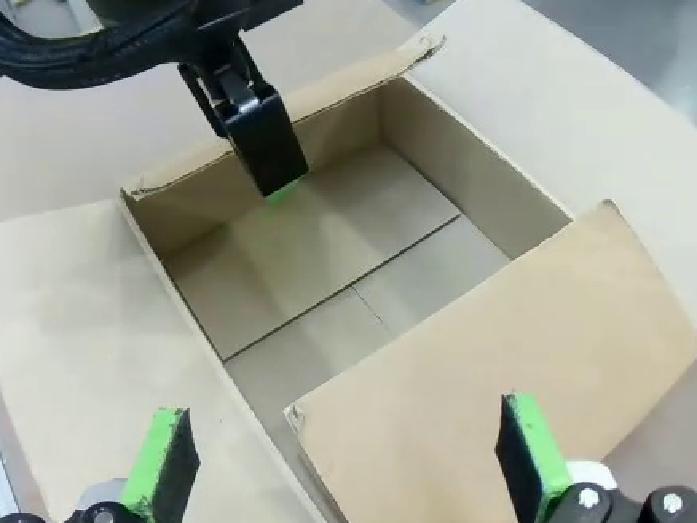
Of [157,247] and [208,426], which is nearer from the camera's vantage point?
[208,426]

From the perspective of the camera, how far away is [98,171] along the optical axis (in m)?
0.563

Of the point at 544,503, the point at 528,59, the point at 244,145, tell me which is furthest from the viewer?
the point at 528,59

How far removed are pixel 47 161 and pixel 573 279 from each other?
548 mm

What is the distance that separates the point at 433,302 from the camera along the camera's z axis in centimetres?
46.3

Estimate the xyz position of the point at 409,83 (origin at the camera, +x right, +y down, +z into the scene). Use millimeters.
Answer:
(53, -151, 474)

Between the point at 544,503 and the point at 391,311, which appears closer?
the point at 544,503

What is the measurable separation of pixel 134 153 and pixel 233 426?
37.0 centimetres

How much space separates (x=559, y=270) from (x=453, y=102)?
0.191 meters

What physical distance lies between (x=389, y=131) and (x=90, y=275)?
31.4cm

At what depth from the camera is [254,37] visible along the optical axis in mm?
667

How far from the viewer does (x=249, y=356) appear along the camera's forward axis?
445 millimetres

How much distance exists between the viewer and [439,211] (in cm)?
51.0

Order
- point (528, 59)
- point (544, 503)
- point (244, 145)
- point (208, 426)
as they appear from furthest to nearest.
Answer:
point (528, 59)
point (208, 426)
point (244, 145)
point (544, 503)

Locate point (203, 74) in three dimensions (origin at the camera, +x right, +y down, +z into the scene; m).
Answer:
(-0.065, -0.085, 0.247)

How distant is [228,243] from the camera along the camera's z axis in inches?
19.73

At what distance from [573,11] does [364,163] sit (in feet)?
6.434

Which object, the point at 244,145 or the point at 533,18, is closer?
the point at 244,145

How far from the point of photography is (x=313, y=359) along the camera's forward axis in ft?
1.448

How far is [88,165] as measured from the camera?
0.569 metres

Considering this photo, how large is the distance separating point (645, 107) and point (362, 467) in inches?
13.20

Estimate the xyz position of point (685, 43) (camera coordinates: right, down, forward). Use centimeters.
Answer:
(136.3, -86.3, 192.8)

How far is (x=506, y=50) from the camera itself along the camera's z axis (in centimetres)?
45.1
